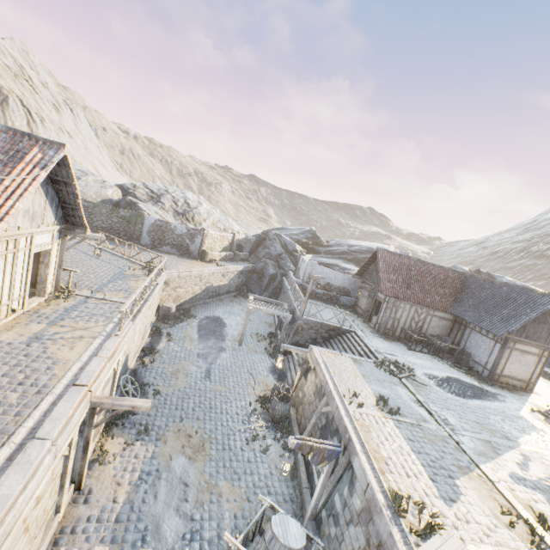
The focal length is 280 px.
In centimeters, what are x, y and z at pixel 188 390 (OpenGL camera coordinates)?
(-420, -562, -1338)

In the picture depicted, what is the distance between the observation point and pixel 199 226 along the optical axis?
3438 cm

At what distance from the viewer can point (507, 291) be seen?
1811 centimetres

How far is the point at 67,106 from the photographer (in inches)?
2867

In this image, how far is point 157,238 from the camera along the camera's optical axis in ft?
88.9

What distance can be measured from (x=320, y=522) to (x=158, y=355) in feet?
36.7

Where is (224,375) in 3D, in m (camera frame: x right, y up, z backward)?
(-2.82, -5.66, -15.41)

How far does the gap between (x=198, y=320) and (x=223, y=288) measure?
7281 mm

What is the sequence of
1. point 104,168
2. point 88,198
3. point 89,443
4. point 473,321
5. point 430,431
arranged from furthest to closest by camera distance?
point 104,168 → point 88,198 → point 473,321 → point 430,431 → point 89,443

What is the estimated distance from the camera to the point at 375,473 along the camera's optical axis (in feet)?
23.5

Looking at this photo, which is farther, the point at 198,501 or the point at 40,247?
the point at 40,247

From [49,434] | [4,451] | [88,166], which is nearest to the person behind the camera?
[4,451]

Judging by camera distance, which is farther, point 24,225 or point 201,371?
point 201,371

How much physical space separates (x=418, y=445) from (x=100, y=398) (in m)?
9.76

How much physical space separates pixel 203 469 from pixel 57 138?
6173 cm

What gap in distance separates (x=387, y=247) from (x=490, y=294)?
23.3m

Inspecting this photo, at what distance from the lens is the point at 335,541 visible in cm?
741

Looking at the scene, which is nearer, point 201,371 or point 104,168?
point 201,371

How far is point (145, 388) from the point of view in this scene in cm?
1231

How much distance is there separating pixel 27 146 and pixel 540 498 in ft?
59.7

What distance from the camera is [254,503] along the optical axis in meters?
8.96

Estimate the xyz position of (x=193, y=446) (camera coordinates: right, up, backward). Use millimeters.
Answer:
(-3071, -6483, -10398)

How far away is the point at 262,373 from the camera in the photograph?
55.0ft
